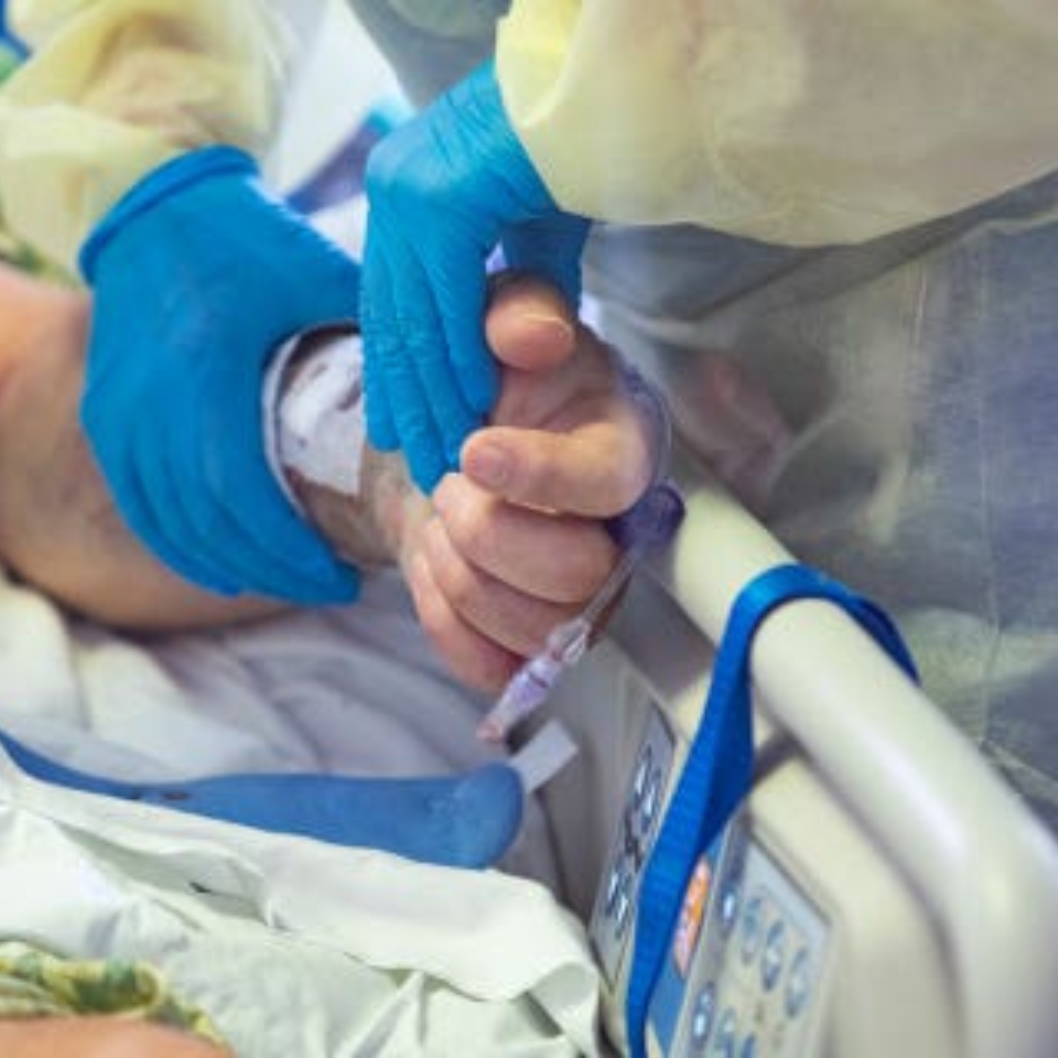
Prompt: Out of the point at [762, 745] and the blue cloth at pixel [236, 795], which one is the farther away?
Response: I think the blue cloth at pixel [236, 795].

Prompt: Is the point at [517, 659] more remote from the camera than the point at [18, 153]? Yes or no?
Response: no

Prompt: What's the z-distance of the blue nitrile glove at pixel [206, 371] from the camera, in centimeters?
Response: Depth: 97.2 centimetres.

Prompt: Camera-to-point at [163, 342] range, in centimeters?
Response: About 98.1 centimetres from the camera.

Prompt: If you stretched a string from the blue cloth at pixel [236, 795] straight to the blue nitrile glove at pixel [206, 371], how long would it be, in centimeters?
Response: Around 13.9 centimetres.

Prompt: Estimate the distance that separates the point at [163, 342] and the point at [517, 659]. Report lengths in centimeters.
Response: Looks like 18.2 centimetres.

